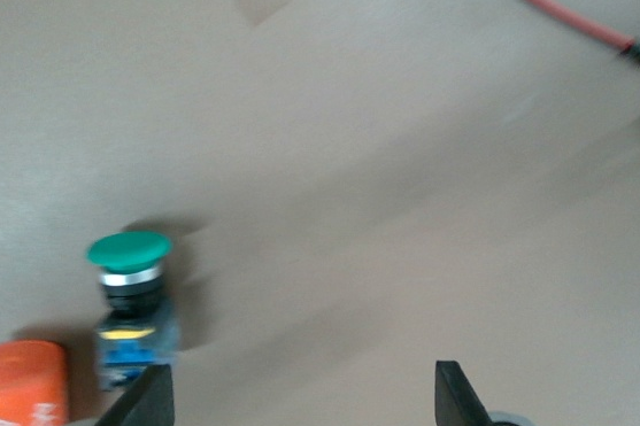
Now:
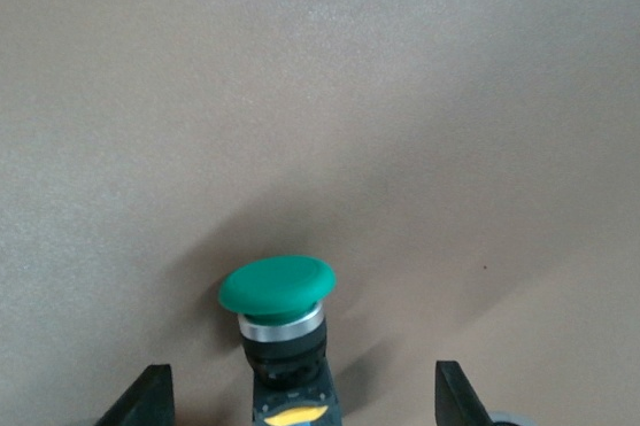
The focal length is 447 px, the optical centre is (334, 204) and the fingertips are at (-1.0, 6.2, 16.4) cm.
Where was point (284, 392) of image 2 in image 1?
[126, 318]
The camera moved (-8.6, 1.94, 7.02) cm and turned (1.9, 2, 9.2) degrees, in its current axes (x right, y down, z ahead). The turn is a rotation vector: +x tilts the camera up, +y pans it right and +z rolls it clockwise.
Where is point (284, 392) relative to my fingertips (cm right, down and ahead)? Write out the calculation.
Match in image 1: (126, 318)
Lens distortion: small
Corrected for the turn = (126, 318) rotated by (-1.9, -2, -9.2) degrees = (127, 370)
Disparity in x = 127 - 284 = -157 px
Pixels from centre = 127 - 334 = -207 px
Depth = (focal length × move right - pixels from centre × move ahead) / disparity = (447 × (-8.6) - (-207) × 7.02) / (-157) = (-3844.2 - (-1453.14)) / (-157) = -2391.06 / (-157) = 15.2 cm
Right of the camera = (x - centre x) × depth / focal length = (284 - 334) × 15.2 / 447 = -1.7 cm
Down from the camera = (y - centre y) × depth / focal length = (392 - 204) × 15.2 / 447 = 6.4 cm
From the fingertips = (right, down, depth) - fingertips = (-1.7, 6.4, 15.2) - (-1.0, 6.2, 16.4) = (-0.7, 0.2, -1.2) cm
Would closing now pinch that exact spot? yes
